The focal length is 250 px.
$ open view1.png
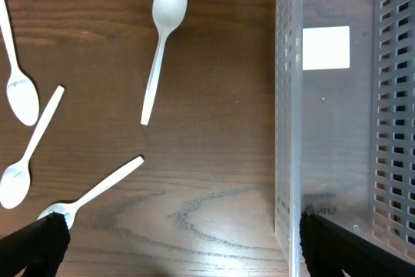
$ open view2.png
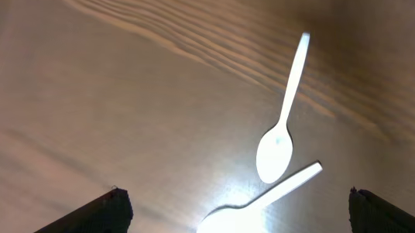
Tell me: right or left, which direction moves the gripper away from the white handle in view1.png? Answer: right
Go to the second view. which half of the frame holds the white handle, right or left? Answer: right
